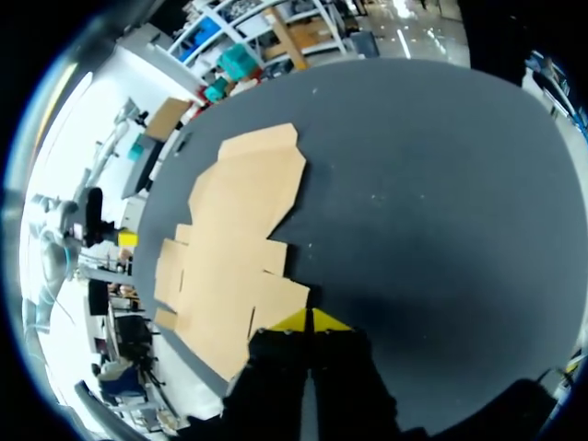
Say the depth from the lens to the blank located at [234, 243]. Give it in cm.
The distance from the camera to the blank located at [234, 243] comes out to 26.4 cm.
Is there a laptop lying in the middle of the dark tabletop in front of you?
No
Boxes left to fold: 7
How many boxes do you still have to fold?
I still have 7 boxes left to fold.
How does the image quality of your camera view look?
Fisheye-distorted, slightly blurry, bright at left
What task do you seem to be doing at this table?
Handling or folding a flat cardboard box
